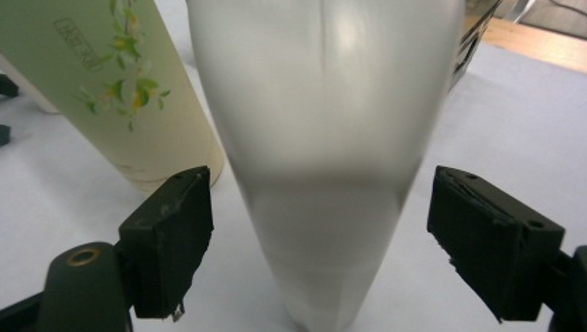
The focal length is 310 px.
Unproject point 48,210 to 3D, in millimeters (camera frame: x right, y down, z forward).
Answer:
(-215, 39, 265)

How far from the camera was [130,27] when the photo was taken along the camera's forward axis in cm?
14.6

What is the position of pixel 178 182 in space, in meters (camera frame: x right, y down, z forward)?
(-0.033, 0.005, 0.087)

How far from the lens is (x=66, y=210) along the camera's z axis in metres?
0.263

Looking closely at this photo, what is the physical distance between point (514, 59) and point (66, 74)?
391 millimetres

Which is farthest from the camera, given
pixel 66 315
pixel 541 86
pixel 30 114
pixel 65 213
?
pixel 30 114

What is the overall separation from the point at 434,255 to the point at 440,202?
0.143m

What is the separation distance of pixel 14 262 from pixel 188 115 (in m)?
0.189

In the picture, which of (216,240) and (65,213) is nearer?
(216,240)

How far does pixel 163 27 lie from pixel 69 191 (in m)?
0.195

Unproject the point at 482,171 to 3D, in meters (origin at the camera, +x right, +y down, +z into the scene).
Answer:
(0.154, 0.005, 0.247)

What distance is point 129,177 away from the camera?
220 millimetres

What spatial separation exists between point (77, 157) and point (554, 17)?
6.204 ft

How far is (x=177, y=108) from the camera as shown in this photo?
0.633ft

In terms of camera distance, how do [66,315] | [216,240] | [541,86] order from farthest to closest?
[541,86], [216,240], [66,315]

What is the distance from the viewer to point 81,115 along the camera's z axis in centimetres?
16.6

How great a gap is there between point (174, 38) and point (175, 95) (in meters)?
0.262

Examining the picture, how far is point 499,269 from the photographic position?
0.070 meters

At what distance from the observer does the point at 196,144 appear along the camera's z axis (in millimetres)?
225

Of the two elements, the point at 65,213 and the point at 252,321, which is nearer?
the point at 252,321

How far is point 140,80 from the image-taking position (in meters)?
0.163

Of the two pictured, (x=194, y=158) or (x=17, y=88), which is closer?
(x=194, y=158)

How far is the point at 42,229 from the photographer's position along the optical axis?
25.5 centimetres
